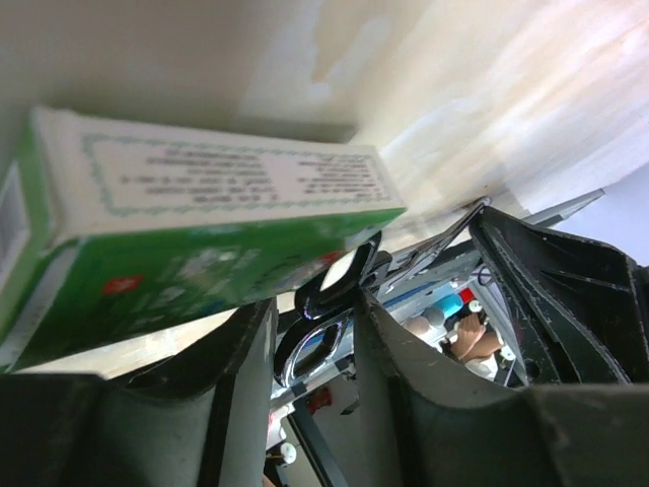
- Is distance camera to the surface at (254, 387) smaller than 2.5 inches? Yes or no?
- No
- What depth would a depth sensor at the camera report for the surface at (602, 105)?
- 7 inches.
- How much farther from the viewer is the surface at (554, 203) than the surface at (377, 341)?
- The surface at (554, 203) is farther by 14 inches.
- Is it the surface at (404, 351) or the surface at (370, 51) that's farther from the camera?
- The surface at (404, 351).
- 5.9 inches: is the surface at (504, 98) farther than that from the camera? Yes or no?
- No
